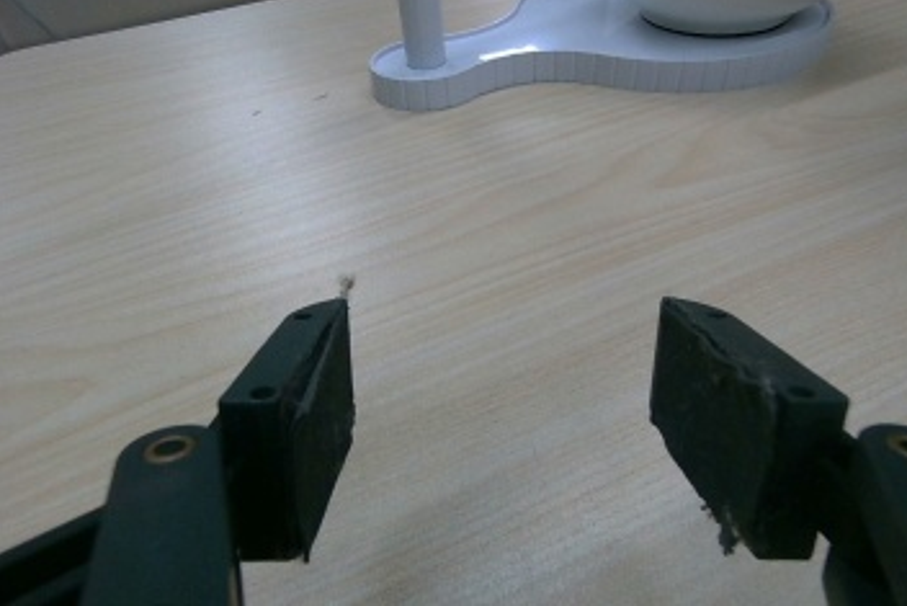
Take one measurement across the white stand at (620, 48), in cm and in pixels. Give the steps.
Actual span ≈ 22.2 cm
Edge pixels: (382, 48), (823, 48)
Span in pixels = 823 − 382 = 441 px
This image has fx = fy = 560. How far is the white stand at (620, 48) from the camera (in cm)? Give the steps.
Distance = focal length × actual span / span in pixels = 560 × 22.2 / 441 = 28.2 cm
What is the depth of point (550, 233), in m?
0.196
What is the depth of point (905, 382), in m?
0.143
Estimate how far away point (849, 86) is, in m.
0.265
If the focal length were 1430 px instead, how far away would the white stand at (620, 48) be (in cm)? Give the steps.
Distance = focal length × actual span / span in pixels = 1430 × 22.2 / 441 = 72.0 cm
